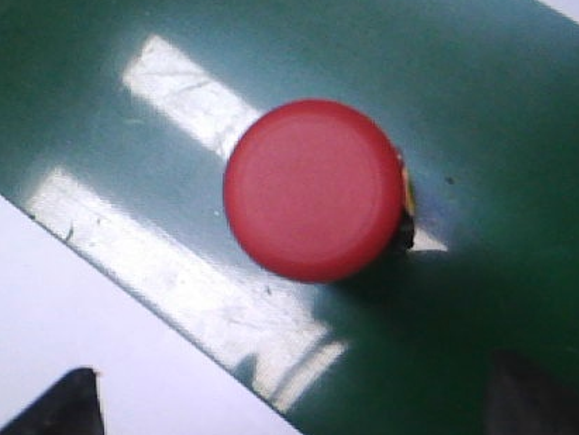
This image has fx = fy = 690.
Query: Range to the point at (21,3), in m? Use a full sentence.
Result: In this image, the depth of the point at (21,3) is roughly 0.237 m.
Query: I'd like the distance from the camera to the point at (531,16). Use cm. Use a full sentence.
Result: In camera coordinates, the point at (531,16) has a depth of 20.6 cm.
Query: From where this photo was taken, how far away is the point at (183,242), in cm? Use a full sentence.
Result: The camera sees the point at (183,242) at a depth of 21.9 cm.
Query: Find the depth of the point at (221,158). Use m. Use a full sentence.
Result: Measured from the camera, the point at (221,158) is 0.219 m away.
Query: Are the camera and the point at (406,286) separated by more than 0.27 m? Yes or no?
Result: No.
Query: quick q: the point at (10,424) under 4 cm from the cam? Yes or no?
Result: No.
